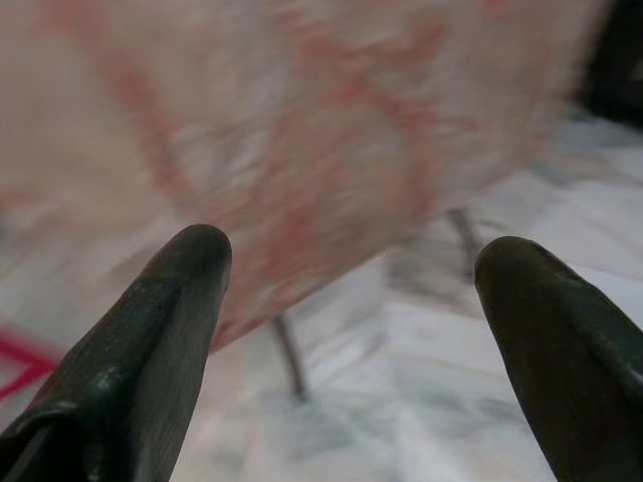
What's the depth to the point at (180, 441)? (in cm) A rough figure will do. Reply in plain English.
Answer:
The z-distance from the camera to the point at (180, 441) is 7 centimeters.
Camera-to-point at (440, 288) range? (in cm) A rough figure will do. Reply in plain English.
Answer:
Along the camera's viewing axis, the point at (440, 288) is 95 centimeters out.
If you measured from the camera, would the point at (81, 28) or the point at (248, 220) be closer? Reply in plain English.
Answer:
Weighing the point at (81, 28) against the point at (248, 220) for camera distance, the nearer is the point at (81, 28).
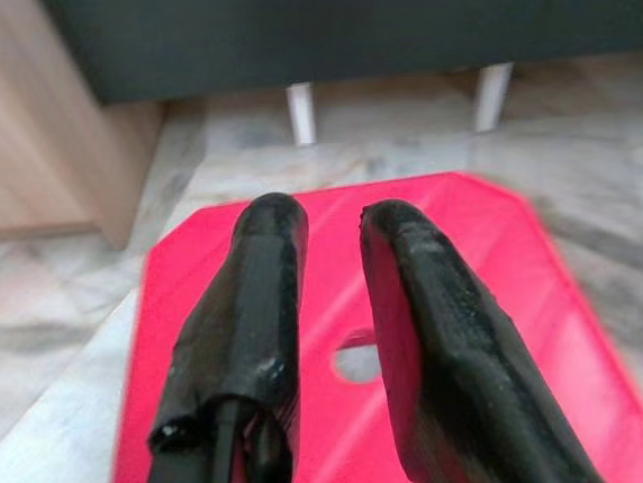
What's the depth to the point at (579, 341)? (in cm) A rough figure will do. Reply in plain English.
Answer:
The z-distance from the camera to the point at (579, 341) is 25 centimeters.
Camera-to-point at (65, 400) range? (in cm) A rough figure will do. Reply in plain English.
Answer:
Along the camera's viewing axis, the point at (65, 400) is 73 centimeters out.
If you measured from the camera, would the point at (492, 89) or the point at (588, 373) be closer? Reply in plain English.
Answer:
Weighing the point at (492, 89) against the point at (588, 373) for camera distance, the nearer is the point at (588, 373).
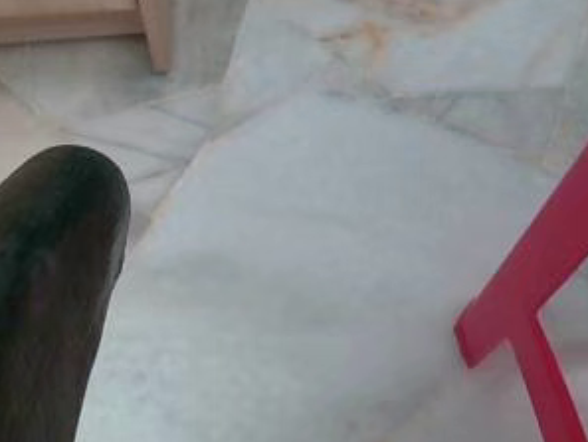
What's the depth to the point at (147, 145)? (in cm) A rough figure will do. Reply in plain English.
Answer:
The z-distance from the camera to the point at (147, 145) is 80 centimeters.
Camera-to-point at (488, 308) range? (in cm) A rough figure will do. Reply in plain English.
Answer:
Along the camera's viewing axis, the point at (488, 308) is 61 centimeters out.
